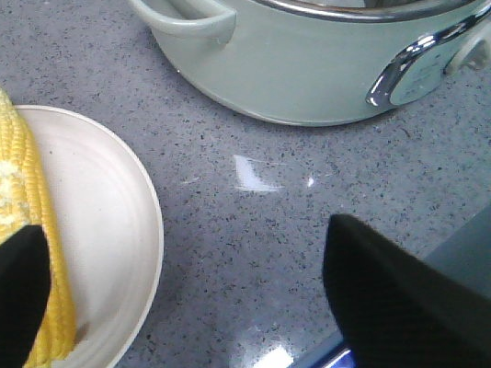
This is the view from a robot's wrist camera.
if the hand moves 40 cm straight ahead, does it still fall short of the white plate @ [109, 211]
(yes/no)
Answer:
no
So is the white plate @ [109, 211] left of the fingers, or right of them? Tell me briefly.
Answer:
Should be left.
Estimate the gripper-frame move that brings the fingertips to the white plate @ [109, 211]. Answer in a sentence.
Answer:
Move the gripper 5.1 cm left, 9.4 cm down and 17.4 cm forward.
